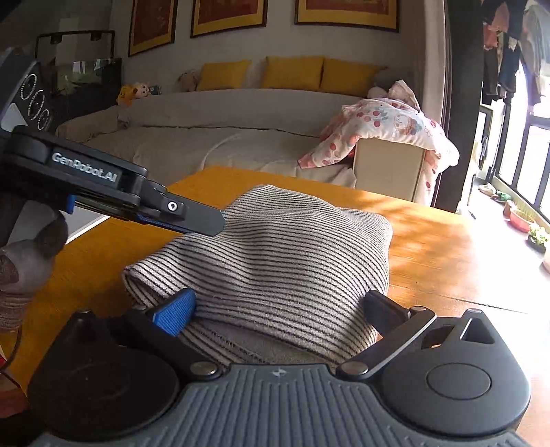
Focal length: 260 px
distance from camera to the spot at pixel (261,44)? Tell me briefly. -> 1452 mm from the camera.
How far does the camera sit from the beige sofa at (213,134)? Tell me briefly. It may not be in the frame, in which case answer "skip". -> Maybe 1299 mm.
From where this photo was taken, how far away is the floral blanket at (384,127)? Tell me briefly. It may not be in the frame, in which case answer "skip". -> Maybe 698 mm.
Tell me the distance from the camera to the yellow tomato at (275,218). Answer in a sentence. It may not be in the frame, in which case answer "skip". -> skip
